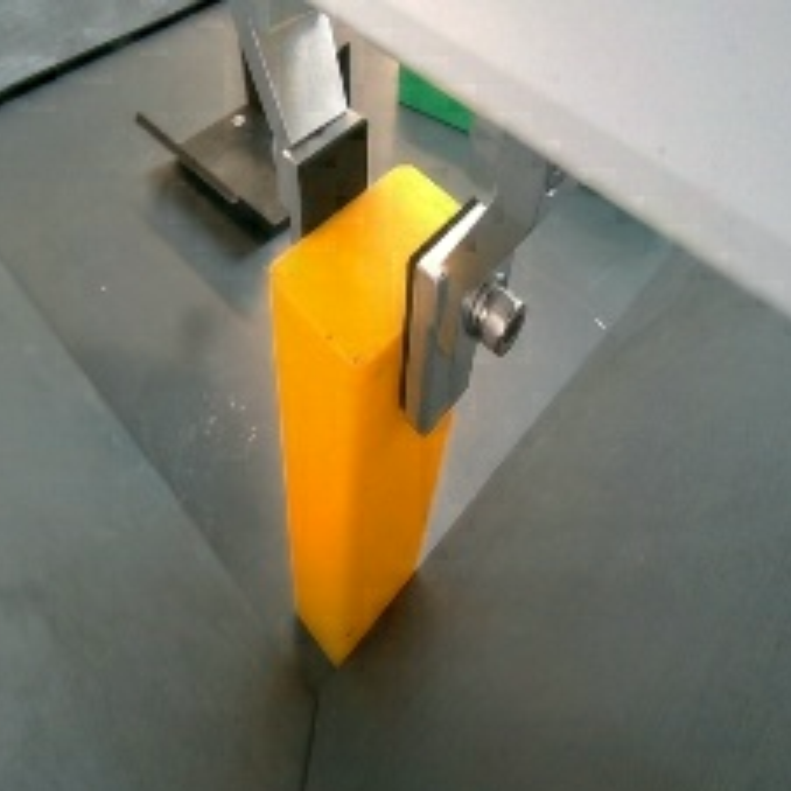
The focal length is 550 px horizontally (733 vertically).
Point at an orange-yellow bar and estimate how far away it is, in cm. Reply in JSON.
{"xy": [358, 481], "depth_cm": 14.9}
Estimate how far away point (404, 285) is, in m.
0.126
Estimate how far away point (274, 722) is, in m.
0.202
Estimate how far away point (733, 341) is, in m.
0.222
